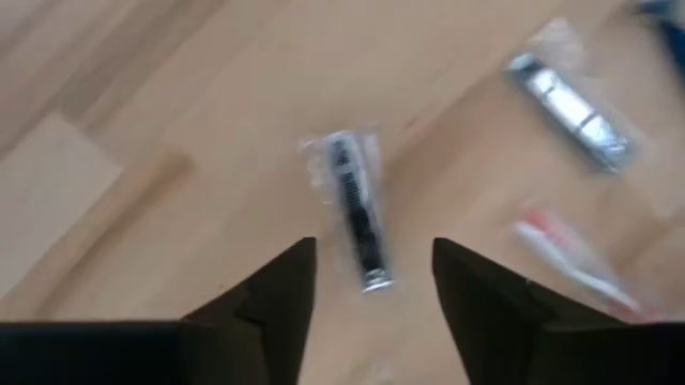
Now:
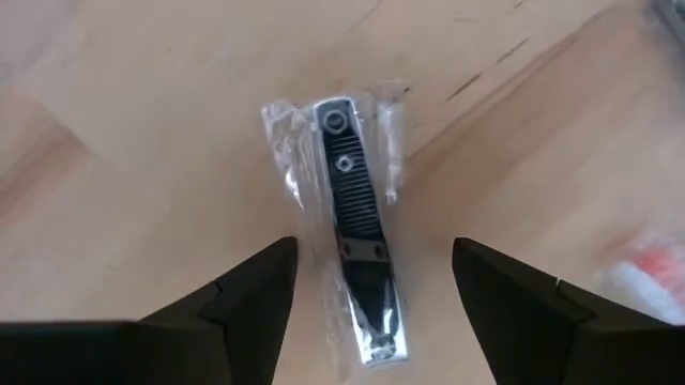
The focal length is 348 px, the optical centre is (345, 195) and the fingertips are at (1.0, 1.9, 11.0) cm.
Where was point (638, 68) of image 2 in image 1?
[506, 112]
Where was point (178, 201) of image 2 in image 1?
[248, 199]
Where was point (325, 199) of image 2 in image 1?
[336, 191]
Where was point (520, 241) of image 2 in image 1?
[453, 214]
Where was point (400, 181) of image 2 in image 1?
[381, 178]
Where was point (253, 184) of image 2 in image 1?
[292, 185]
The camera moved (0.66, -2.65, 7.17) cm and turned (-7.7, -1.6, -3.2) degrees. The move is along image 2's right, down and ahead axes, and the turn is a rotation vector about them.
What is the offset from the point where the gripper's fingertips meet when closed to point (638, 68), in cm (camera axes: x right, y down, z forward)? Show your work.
Match in image 1: (506, 112)
Lens distortion: small
Corrected for the turn = (506, 112) rotated by (7.7, 1.6, 3.2) degrees = (531, 69)
Disparity in x = 531 - 638 = -107 px
Pixels from centre = 531 - 345 = 186 px
Depth = (focal length · move right - pixels from centre · move ahead) / disparity = (348 · 0.66 - 186 · 7.17) / (-107) = (229.68 - 1333.62) / (-107) = -1103.94 / (-107) = 10.3 cm
Right of the camera = (x - centre x) · depth / focal length = (638 - 345) · 10.3 / 348 = 8.7 cm
Down from the camera = (y - centre y) · depth / focal length = (68 - 195) · 10.3 / 348 = -3.8 cm
Offset = (right, down, depth) - fingertips = (8.7, -3.8, 10.3) - (1.0, 1.9, 11.0) = (7.7, -5.7, -0.7) cm
Would closing now pinch that exact spot? no
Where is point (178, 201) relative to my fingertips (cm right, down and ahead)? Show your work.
Match in image 1: (248, 199)
Lens distortion: small
Corrected for the turn = (248, 199) rotated by (7.7, 1.6, 3.2) degrees = (259, 147)
Disparity in x = 259 - 178 = 81 px
Pixels from centre = 259 - 345 = -86 px
Depth = (focal length · move right - pixels from centre · move ahead) / disparity = (348 · 0.66 - (-86) · 7.17) / 81 = (229.68 - (-616.62)) / 81 = 846.3 / 81 = 10.4 cm
Right of the camera = (x - centre x) · depth / focal length = (178 - 345) · 10.4 / 348 = -5.0 cm
Down from the camera = (y - centre y) · depth / focal length = (201 - 195) · 10.4 / 348 = 0.2 cm
Offset = (right, down, depth) - fingertips = (-5.0, 0.2, 10.4) - (1.0, 1.9, 11.0) = (-6.0, -1.7, -0.6) cm
Would closing now pinch that exact spot? no
